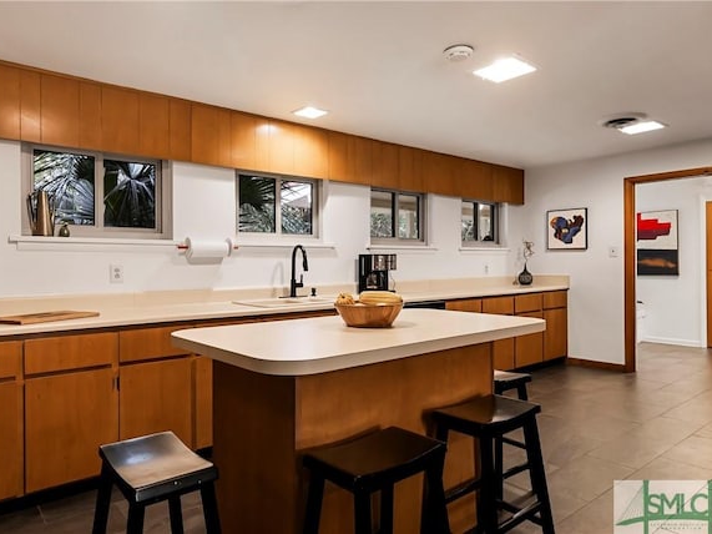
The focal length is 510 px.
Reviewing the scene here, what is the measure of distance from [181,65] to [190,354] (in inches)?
64.3

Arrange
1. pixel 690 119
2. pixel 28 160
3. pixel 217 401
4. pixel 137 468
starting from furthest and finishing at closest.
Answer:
pixel 690 119
pixel 28 160
pixel 217 401
pixel 137 468

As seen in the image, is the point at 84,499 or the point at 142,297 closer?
the point at 84,499

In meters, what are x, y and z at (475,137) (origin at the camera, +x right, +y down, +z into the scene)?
(1.08, -1.16, 4.60)

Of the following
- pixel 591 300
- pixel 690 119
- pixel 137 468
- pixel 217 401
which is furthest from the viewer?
pixel 591 300

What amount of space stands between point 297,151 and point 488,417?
2.77 meters

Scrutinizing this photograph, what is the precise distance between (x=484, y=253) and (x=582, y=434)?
107 inches

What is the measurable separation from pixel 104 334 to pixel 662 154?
16.9ft

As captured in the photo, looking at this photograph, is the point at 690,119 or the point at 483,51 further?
the point at 690,119

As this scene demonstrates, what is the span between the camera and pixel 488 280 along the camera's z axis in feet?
19.2

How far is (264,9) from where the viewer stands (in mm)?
2229

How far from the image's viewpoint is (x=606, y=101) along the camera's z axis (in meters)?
3.60

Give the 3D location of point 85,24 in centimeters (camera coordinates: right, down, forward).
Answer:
(-127, -114, 235)

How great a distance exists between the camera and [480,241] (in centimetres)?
601

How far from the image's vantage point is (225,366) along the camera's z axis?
6.21 ft

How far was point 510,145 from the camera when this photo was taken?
491 centimetres

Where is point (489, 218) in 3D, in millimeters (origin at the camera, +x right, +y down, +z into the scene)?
(1603, -577, 6157)

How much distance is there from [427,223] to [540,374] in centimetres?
192

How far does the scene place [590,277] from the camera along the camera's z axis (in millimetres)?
5611

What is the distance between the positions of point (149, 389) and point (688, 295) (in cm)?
691

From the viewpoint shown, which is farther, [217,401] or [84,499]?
[84,499]

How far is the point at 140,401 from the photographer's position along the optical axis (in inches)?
106

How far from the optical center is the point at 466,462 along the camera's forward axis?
2.20m
